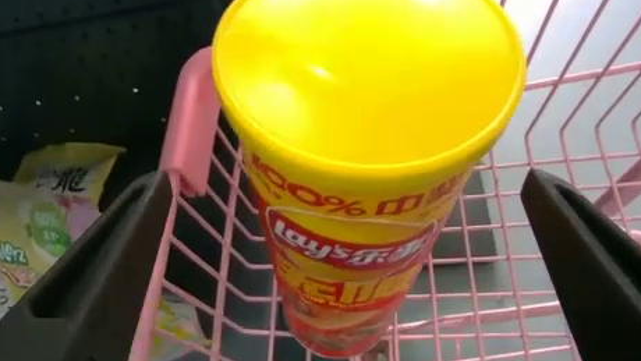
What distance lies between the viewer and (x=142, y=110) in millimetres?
464

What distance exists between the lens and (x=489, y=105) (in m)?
0.10

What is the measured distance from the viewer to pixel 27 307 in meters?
0.07

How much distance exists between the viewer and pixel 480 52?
0.11 meters

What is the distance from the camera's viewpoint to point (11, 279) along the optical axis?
0.32 meters

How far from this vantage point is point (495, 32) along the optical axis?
0.11 meters

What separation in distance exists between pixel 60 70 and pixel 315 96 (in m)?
0.41

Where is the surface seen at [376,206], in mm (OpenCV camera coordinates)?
(12, 6, 103)

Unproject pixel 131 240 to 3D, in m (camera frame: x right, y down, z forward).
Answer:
(-0.040, 0.013, 0.095)

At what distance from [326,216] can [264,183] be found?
18 millimetres

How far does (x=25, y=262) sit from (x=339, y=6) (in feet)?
0.89

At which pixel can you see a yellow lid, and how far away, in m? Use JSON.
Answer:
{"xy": [361, 159], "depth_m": 0.094}

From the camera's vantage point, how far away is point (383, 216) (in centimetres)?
10.8

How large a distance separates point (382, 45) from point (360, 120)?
2.3 centimetres

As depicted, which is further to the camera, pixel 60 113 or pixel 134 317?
pixel 60 113

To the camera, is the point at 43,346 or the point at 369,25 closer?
the point at 43,346

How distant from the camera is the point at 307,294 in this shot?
0.558 ft
